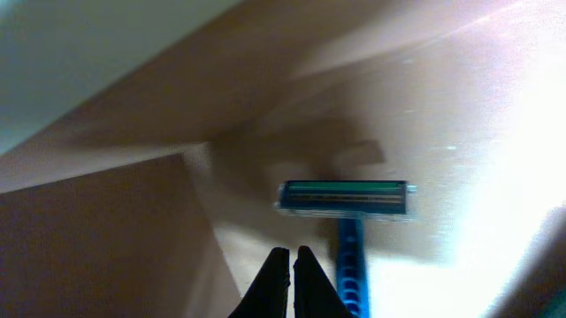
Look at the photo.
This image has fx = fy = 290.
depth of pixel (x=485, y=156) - 85 millimetres.
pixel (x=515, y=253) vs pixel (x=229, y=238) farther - Pixel (x=229, y=238).
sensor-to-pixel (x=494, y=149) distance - 87 millimetres.
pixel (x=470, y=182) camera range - 88 millimetres.
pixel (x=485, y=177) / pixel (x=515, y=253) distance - 28 millimetres.
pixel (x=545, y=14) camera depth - 79 millimetres.
